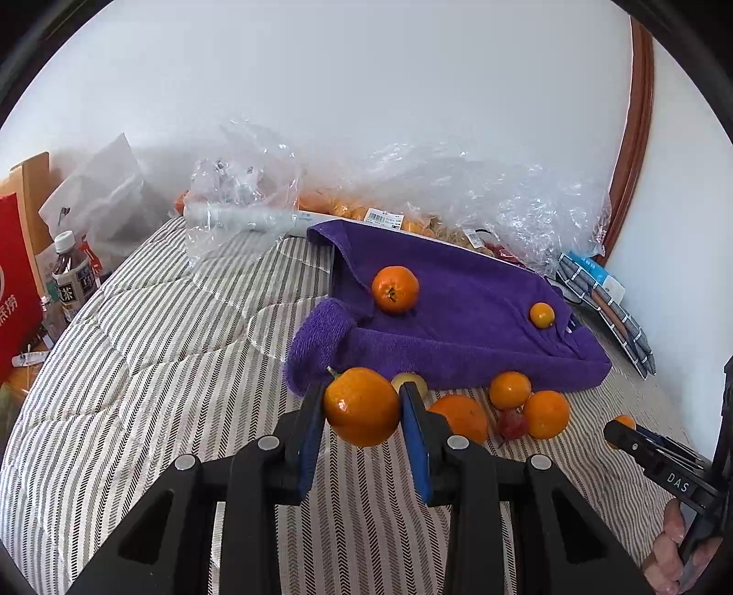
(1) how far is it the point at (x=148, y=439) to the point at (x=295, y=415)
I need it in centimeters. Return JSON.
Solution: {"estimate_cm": 10.7}
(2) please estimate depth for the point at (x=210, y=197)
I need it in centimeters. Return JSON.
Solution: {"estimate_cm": 25.3}
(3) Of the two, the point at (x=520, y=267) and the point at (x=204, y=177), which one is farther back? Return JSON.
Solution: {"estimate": "point at (x=520, y=267)"}
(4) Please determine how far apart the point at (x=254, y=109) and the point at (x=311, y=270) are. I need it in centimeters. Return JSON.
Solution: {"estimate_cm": 33.2}
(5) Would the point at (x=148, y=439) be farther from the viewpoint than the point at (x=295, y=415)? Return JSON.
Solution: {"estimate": true}
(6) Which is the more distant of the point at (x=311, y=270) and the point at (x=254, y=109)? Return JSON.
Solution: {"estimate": "point at (x=254, y=109)"}
